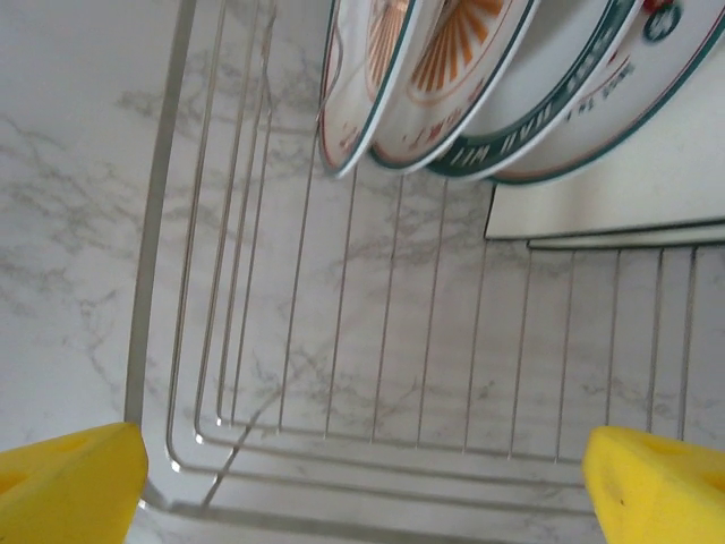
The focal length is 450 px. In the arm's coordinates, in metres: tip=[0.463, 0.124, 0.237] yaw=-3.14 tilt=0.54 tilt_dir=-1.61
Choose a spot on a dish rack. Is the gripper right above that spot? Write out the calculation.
Dish rack: at (341, 341)
Going straight down, the gripper lands at: (357, 362)
Error right in the picture ~ -0.012 m
Error up in the picture ~ 0.014 m
Picture right, in the arm's axes = (cos(yaw), sin(yaw)) = (cos(-3.14), sin(-3.14)) = (-1.000, -0.002)
Picture up, in the arm's axes = (-sin(yaw), cos(yaw)) = (0.002, -1.000)
Move = error right * picture right + error up * picture up = -0.012 * (-1.000, -0.002) + 0.014 * (0.002, -1.000) = (0.012, -0.014) m
Target = tip + move = (0.463, 0.124) + (0.012, -0.014) = (0.475, 0.110) m
Distance to move = sqrt(0.012**2 + (-0.014)**2) = 0.018 m
Lined up (within 0.02 m)? 0.018 < 0.02, so yes
